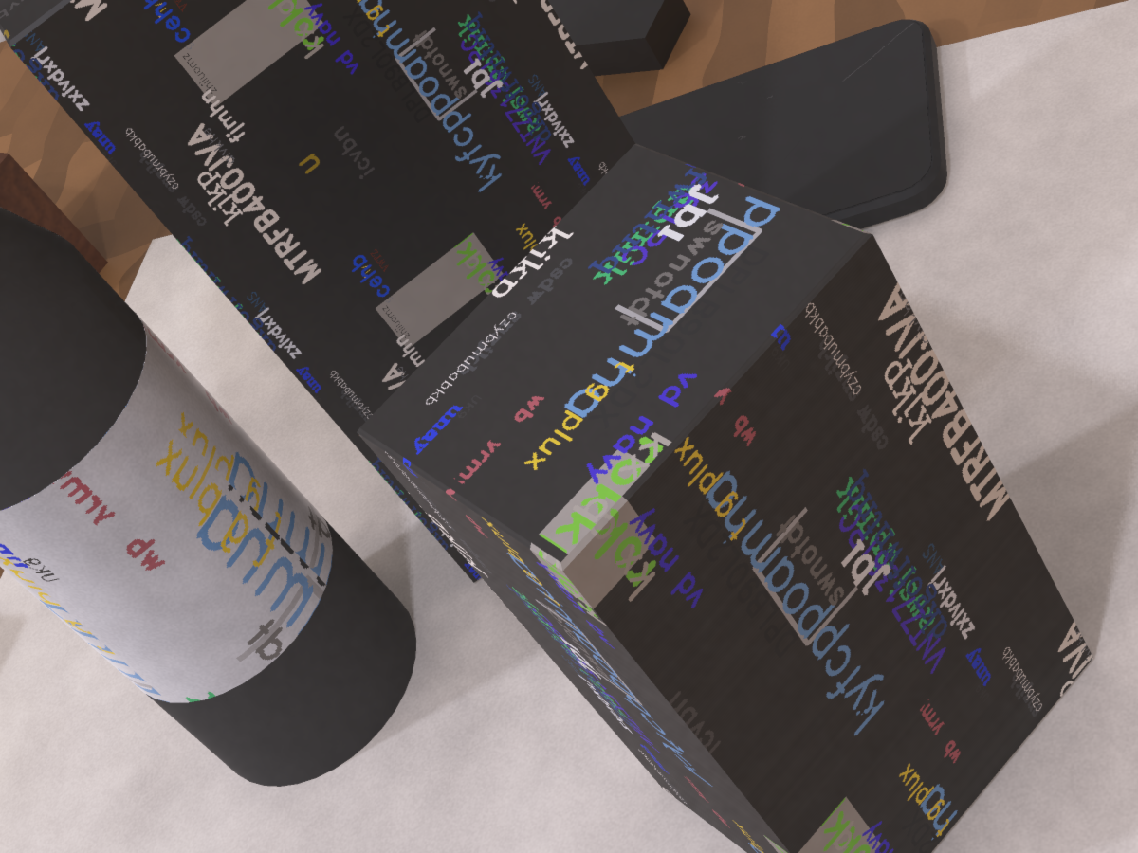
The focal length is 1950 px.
i need the depth for the box seen at (742, 513)
(Unit: millimeters)
319 millimeters
the camera and the spot at pixel (655, 295) more than 600 millimeters apart? (yes/no)
no
which is nearer, the spot at pixel (576, 760) or the spot at pixel (458, 386)
the spot at pixel (458, 386)
Compute the depth of the spot at pixel (193, 248) in camera coordinates. (Unit: millimeters)
414 millimeters
Can you estimate how far the box seen at (742, 513) is from the spot at pixel (576, 760) (millimeters)?
143 millimeters
